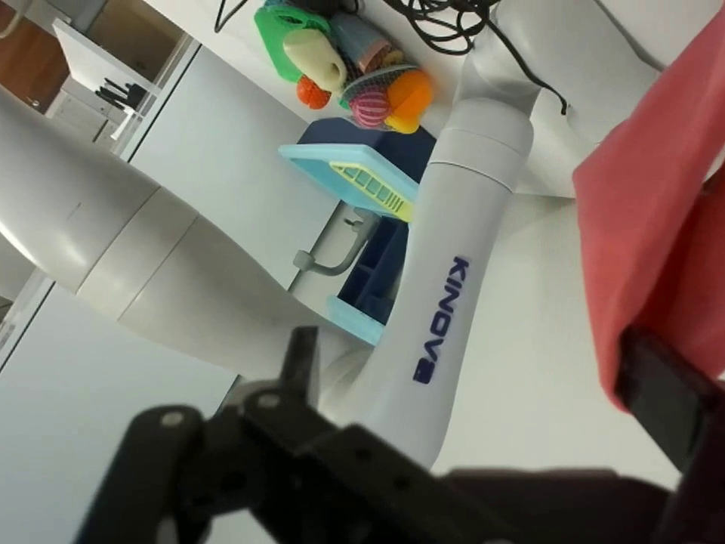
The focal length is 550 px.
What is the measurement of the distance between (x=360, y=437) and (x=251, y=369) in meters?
0.340

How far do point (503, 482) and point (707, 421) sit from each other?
4.2 centimetres

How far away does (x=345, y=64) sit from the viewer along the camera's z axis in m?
0.662

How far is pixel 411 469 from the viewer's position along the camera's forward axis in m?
0.088

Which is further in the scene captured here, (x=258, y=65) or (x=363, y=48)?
(x=258, y=65)

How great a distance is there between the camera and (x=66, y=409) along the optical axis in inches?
56.73

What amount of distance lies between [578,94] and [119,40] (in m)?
2.496

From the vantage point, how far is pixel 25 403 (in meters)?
1.402

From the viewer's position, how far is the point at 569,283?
0.770 meters

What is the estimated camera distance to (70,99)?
2885 millimetres

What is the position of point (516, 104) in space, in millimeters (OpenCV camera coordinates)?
(119, -130, 433)

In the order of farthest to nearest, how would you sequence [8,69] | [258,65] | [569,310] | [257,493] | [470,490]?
1. [8,69]
2. [258,65]
3. [569,310]
4. [257,493]
5. [470,490]

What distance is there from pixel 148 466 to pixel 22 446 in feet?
5.307

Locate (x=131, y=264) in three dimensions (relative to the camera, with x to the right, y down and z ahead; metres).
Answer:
(-0.151, -0.005, 0.360)

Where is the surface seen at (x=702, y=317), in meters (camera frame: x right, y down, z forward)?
(0.092, 0.012, 0.151)

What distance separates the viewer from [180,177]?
1.431 meters

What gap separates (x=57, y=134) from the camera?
35.8cm

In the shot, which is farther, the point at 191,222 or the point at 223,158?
the point at 223,158

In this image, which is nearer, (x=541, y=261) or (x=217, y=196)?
(x=541, y=261)

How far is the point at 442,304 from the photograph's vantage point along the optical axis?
41.2cm

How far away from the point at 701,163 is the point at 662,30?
1.189 ft

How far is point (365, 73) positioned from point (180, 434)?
617 mm

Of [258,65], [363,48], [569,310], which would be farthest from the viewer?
[258,65]
